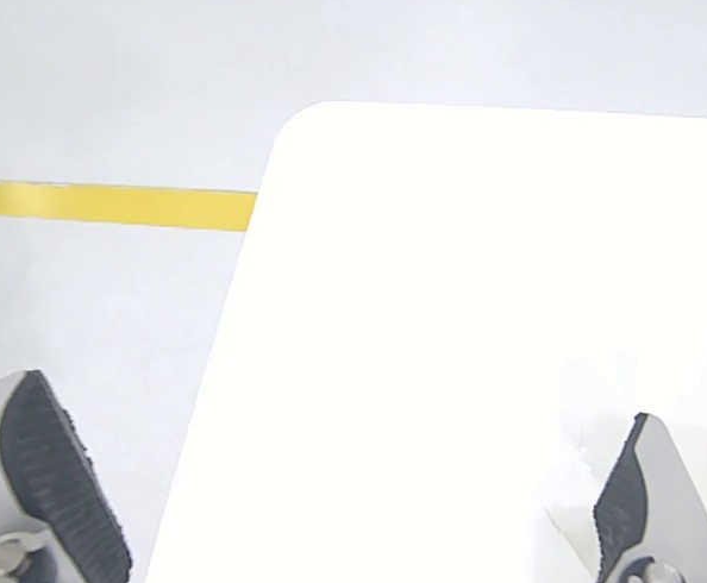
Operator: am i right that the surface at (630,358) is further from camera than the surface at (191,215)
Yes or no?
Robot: No
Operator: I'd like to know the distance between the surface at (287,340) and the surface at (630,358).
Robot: Around 0.248 m
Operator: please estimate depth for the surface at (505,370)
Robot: Around 0.404 m
